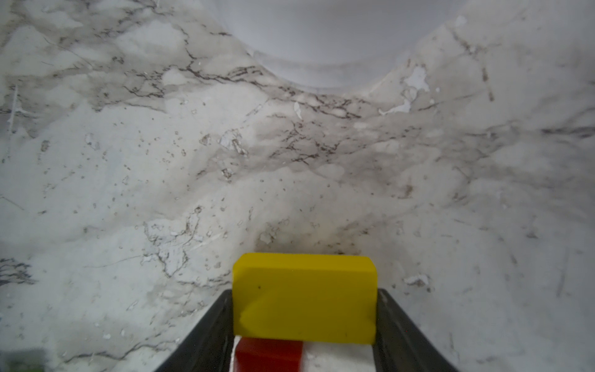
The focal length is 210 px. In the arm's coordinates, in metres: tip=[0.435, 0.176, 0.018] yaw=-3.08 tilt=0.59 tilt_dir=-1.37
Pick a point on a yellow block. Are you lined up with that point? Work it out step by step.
Yellow block: pixel (304, 296)
Going straight down, the gripper lands at: (300, 303)
Gap right in the image ~ 0.003 m
Gap up in the image ~ 0.006 m
Image right, in the arm's axes = (cos(yaw), sin(yaw)) = (cos(-3.08), sin(-3.08)) = (-0.998, -0.062)
Image up, in the arm's axes = (-sin(yaw), cos(yaw)) = (0.062, -0.998)
Move = gap right * image right + gap up * image up = 0.003 * (-0.998, -0.062) + 0.006 * (0.062, -0.998) = (-0.003, -0.006) m
Target = tip + move = (0.435, 0.176) + (-0.003, -0.006) = (0.432, 0.170) m
Length of the move = sqrt((-0.003)**2 + (-0.006)**2) = 0.007 m
Lined up (within 0.02 m)? 0.007 < 0.02, so yes
